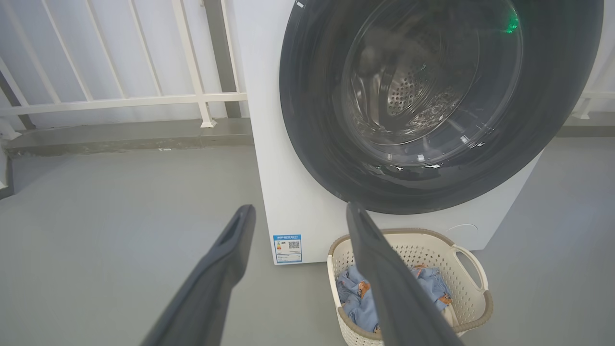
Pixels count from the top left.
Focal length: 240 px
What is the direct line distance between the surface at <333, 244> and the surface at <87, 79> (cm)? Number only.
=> 125.9
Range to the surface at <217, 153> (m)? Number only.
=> 1.141
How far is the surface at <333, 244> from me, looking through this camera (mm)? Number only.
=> 523
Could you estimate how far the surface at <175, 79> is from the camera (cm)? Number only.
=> 106.5
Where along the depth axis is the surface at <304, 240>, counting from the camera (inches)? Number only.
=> 22.1
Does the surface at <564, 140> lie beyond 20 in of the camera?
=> yes
